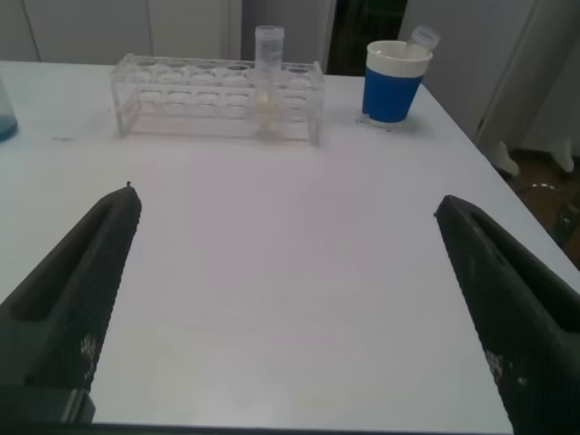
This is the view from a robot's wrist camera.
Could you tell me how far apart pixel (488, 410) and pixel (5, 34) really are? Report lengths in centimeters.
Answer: Roughly 159.6 cm
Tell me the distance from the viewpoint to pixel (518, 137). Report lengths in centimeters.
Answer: Roughly 187.8 cm
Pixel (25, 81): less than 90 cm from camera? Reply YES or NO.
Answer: YES
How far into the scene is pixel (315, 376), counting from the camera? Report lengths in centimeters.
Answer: Roughly 24.1 cm
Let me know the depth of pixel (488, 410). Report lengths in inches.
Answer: Roughly 9.3 in
